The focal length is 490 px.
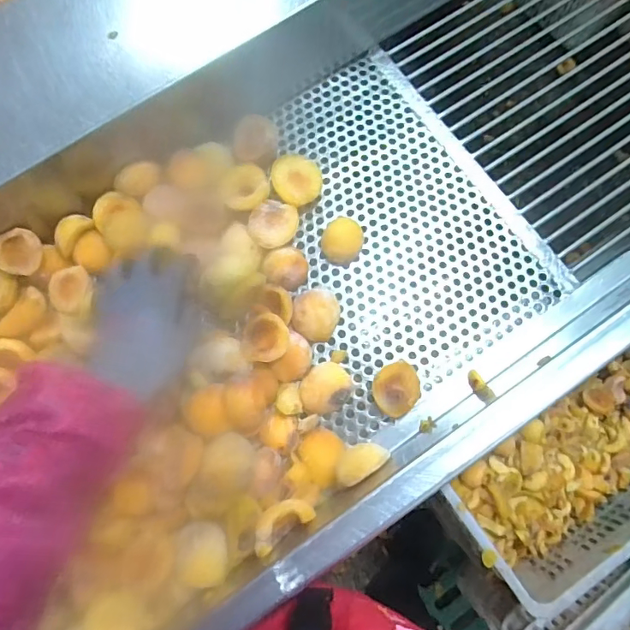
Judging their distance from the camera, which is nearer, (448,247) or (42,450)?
(42,450)

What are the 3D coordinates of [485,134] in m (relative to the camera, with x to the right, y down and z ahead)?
(0.226, -0.238, 0.642)

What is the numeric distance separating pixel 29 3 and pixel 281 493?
24.35 inches

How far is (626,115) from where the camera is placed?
65.1cm

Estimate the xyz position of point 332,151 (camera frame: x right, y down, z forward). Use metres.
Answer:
(0.023, -0.212, 0.632)

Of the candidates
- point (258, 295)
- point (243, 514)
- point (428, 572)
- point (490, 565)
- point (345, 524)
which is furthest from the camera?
point (428, 572)

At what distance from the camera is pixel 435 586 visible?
127.3 cm

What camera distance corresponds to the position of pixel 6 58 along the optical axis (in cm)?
53.4

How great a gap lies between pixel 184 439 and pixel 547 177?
1.790 feet

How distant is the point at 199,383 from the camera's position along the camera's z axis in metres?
0.533

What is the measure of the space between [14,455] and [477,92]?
2.198ft

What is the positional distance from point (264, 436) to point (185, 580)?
156mm

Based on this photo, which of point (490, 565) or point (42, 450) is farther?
point (490, 565)

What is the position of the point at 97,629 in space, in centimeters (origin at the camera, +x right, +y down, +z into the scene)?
(-21.6, 31.1, 48.1)

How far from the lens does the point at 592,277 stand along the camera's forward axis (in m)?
0.591

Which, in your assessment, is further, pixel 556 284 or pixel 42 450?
pixel 556 284

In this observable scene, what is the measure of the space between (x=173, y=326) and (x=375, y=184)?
318 millimetres

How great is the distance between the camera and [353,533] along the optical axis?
41.0 cm

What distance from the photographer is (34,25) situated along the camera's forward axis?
0.544 meters

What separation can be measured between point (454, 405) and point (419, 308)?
119mm

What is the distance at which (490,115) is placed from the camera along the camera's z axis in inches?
25.56

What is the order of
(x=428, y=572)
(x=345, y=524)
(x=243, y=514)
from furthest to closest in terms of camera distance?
(x=428, y=572) → (x=243, y=514) → (x=345, y=524)

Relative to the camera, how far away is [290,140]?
63.3cm
